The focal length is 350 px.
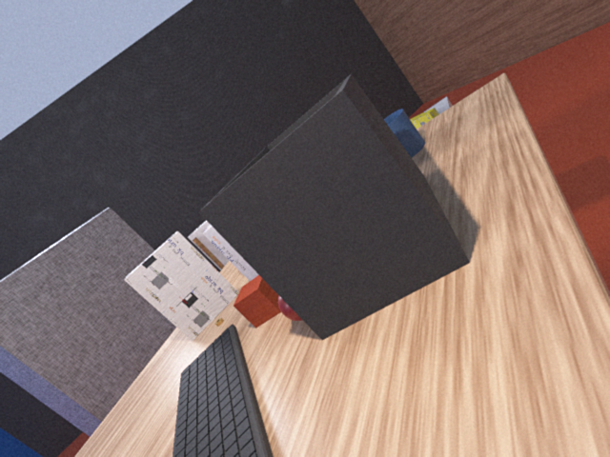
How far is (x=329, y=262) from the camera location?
39.5 cm

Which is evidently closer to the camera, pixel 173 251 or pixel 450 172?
pixel 450 172

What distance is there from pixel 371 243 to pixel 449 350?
0.420 feet

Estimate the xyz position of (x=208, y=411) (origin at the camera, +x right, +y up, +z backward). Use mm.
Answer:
(-129, -245, -472)

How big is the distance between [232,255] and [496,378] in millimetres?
487

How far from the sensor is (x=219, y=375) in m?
0.530

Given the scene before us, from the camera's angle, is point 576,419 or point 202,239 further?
point 202,239

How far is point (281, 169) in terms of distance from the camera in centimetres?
35.6

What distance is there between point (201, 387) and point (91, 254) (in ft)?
4.112

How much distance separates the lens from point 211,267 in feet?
2.715

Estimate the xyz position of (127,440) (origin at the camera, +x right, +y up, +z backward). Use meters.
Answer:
(-0.313, -0.374, -0.622)

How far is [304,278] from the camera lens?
0.409 m

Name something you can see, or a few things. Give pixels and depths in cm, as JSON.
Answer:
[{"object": "box", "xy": [182, 286], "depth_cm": 80.2}, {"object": "block", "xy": [257, 302], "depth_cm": 59.6}]

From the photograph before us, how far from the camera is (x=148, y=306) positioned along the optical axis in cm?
160.7

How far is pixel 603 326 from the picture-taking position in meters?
0.233

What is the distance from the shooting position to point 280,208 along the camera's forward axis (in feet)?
1.230

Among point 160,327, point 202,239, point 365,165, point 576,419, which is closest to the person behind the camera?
point 576,419

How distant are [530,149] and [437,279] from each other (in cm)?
23.3
